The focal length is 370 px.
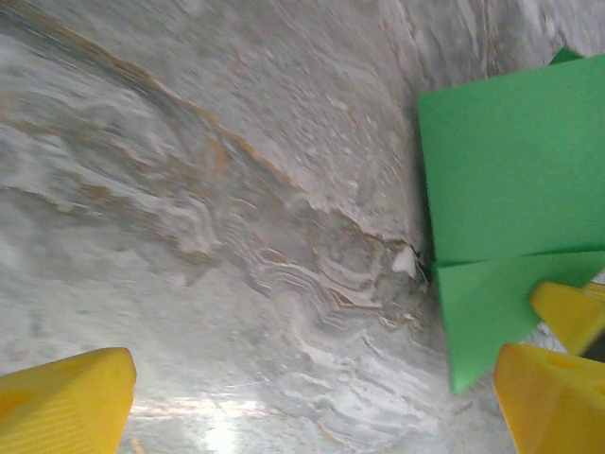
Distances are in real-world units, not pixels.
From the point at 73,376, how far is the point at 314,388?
154 mm

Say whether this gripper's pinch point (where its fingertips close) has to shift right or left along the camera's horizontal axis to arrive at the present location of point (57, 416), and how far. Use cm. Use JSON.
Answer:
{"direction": "left", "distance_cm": 4.7}

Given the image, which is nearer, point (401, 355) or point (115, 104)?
point (115, 104)

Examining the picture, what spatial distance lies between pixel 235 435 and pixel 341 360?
69 millimetres

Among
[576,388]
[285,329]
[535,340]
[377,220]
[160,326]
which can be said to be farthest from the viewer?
[535,340]

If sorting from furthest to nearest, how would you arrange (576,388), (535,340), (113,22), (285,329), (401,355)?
(535,340) > (401,355) > (285,329) > (113,22) > (576,388)

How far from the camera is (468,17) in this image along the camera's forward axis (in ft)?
0.79

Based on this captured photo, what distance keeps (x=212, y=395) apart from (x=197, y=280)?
5.7 cm

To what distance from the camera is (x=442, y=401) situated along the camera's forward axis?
0.903 feet

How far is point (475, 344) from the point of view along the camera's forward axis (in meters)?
0.23

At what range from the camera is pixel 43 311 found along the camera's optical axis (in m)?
0.13

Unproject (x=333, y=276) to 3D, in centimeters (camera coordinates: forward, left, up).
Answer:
(20.4, -1.4, -2.7)

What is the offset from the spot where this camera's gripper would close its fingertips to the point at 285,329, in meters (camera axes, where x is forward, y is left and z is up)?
(0.098, 0.013, -0.018)

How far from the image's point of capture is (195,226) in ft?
0.52

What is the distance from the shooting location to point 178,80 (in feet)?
0.49

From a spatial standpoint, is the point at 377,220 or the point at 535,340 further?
the point at 535,340

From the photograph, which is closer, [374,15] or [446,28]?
[374,15]

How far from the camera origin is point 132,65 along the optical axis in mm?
139

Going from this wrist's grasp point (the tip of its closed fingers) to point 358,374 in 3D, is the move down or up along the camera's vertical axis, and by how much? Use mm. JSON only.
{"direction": "down", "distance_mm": 54}

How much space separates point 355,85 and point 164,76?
3.89 inches

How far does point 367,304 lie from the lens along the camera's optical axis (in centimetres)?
22.1

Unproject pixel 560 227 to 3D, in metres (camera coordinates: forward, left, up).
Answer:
(0.200, -0.138, 0.000)

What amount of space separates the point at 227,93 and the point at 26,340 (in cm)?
12.2

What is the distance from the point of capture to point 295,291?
192 mm

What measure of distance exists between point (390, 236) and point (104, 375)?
6.87 inches

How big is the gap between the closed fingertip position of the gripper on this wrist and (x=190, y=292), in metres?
0.09

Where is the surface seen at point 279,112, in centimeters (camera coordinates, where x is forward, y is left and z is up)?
(17.5, 1.3, 5.4)
